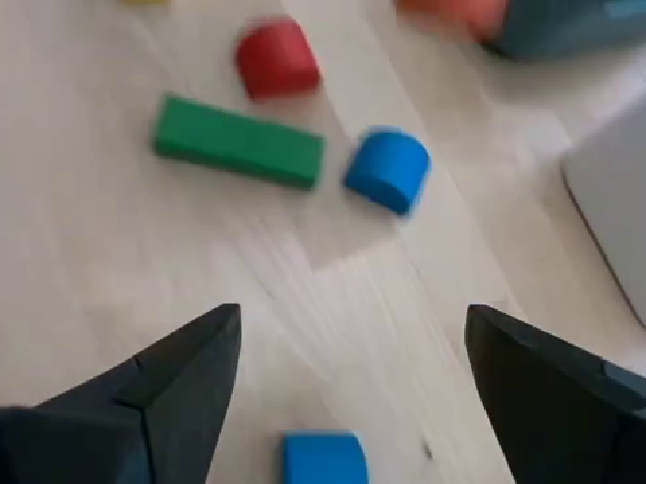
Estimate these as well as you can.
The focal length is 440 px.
In the wrist camera image, the vertical offset of the red block at (276, 58) from the gripper's pointing line is 7cm up.
The fingertips lie closer to one of the small blue block at (323, 461) and the green bar at (238, 140): the small blue block.
The blue cylinder at (389, 167) lies roughly 11cm from the fingertips.
The along-axis distance from the fingertips to the red block at (276, 58) works out to 12cm.
I need to move sideways to line up with the red block at (276, 58), and the move is 3cm to the left.
